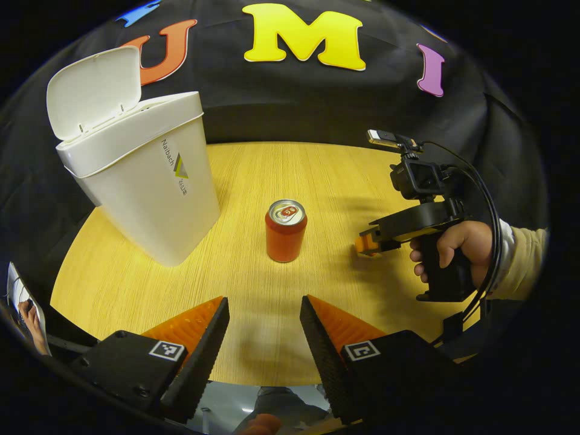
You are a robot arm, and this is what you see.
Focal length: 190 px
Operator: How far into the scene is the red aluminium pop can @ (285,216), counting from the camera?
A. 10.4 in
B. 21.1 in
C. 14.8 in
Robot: A. 10.4 in
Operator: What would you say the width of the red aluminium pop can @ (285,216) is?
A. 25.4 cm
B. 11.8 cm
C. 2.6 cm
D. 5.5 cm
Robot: D. 5.5 cm
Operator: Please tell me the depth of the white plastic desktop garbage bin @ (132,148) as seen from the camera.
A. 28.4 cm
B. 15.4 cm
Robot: B. 15.4 cm
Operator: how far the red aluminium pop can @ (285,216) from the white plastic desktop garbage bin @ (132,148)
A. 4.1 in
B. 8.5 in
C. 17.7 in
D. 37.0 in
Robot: B. 8.5 in
